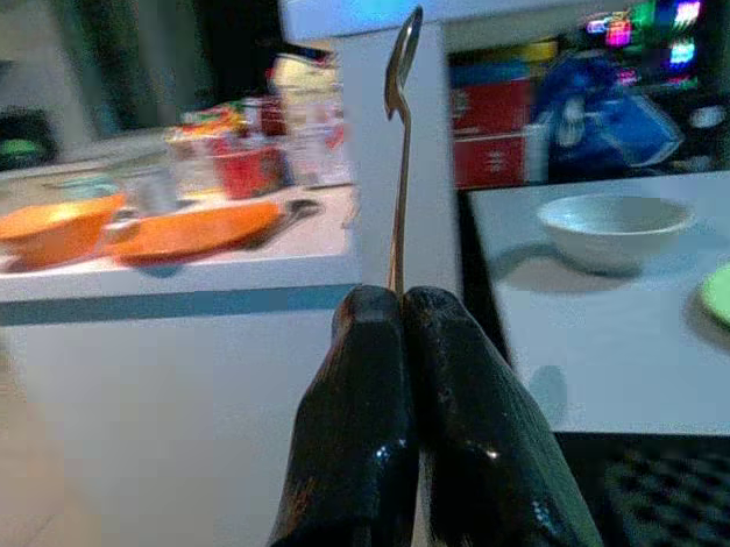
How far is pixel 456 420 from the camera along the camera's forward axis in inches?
2.38

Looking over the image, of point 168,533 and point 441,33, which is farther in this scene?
point 168,533

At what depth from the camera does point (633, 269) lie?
54.1 cm

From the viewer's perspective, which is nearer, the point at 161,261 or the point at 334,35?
the point at 334,35

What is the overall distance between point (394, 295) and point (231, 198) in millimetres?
813

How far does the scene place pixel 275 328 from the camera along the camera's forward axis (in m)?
0.57

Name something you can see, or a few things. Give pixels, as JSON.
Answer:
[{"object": "metal spoon", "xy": [404, 142]}]

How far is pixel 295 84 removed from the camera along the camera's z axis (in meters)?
0.79

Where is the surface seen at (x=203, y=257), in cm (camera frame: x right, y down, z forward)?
(-18.6, -1.8, 54.1)

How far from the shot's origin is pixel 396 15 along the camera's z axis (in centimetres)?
39.0

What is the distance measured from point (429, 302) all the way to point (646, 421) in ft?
1.04

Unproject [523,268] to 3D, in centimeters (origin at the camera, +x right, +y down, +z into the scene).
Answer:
(19.6, -0.6, 58.3)

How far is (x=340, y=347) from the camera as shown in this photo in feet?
0.24

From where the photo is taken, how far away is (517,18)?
1.411ft

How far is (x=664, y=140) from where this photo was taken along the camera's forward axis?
3.189ft

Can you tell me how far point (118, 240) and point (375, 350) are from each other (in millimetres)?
642

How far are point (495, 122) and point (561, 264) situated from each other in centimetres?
46.9

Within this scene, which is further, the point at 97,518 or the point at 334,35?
the point at 97,518
